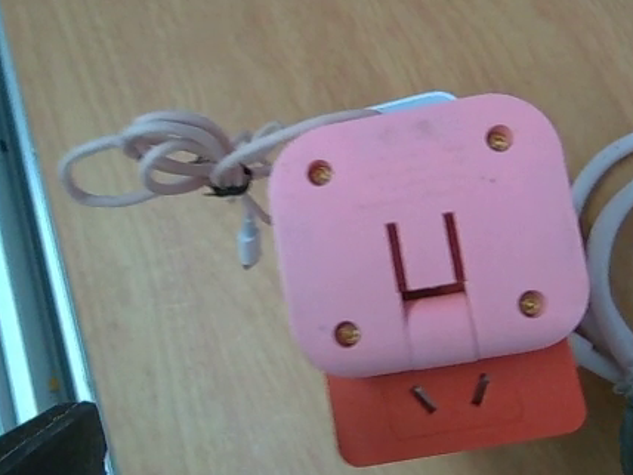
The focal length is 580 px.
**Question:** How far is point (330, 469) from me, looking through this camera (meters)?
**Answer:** 0.222 meters

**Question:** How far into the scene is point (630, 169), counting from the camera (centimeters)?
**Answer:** 22.0 centimeters

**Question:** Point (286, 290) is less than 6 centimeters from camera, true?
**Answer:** No

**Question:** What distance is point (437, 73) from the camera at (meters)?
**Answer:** 0.245 meters

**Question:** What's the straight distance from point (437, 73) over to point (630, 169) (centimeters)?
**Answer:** 8.8 centimeters

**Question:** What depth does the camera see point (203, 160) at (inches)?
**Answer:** 6.3 inches

